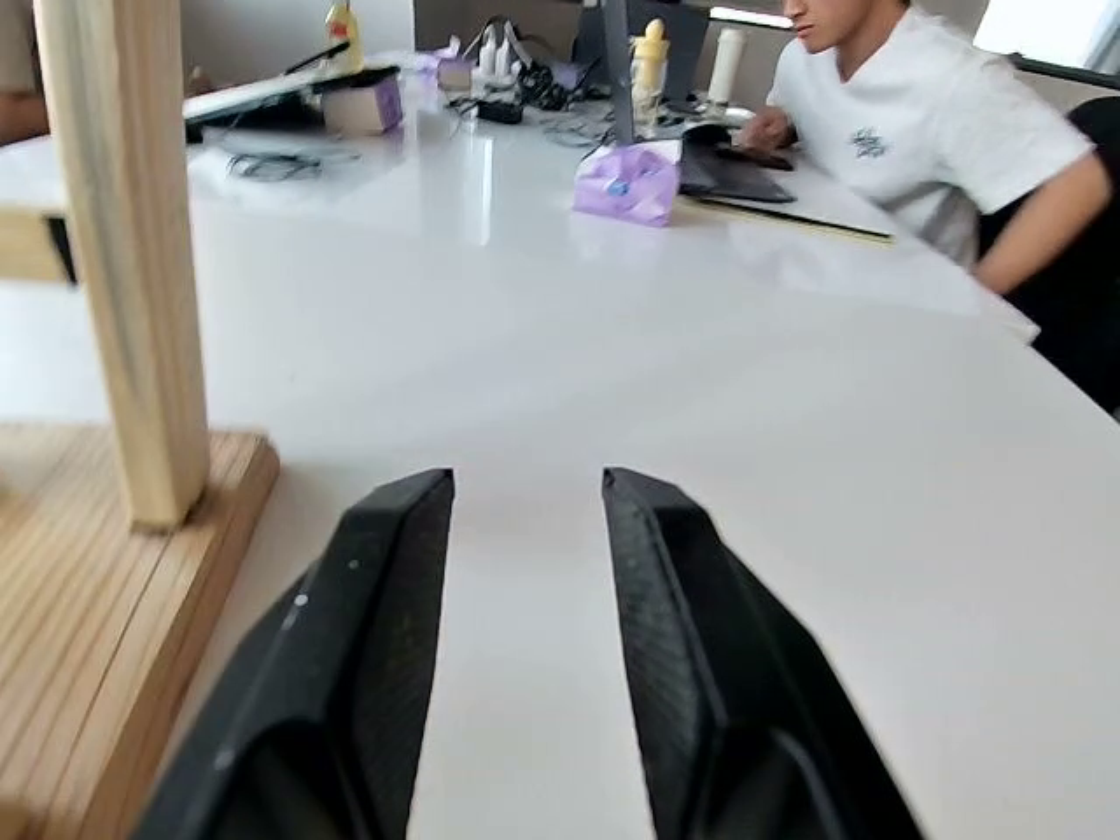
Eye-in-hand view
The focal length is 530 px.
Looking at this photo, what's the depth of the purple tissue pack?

60.7 cm

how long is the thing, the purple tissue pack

11.7 cm

